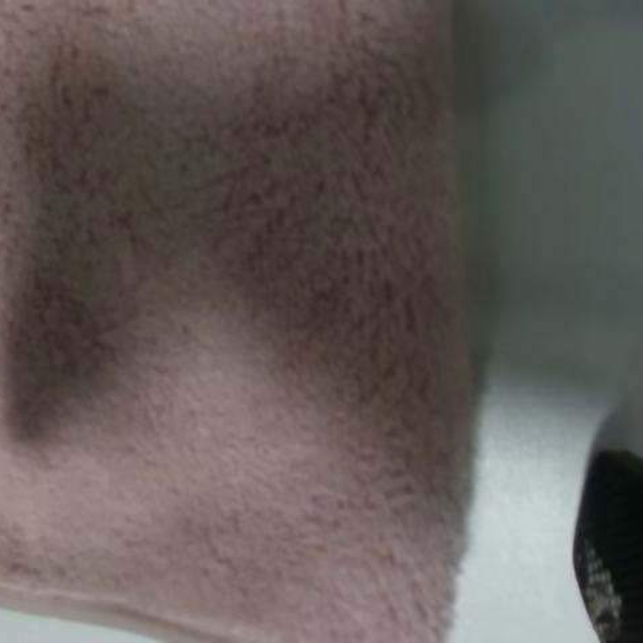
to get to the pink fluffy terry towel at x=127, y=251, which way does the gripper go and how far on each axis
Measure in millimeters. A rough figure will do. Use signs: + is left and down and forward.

[19, -37, 19]

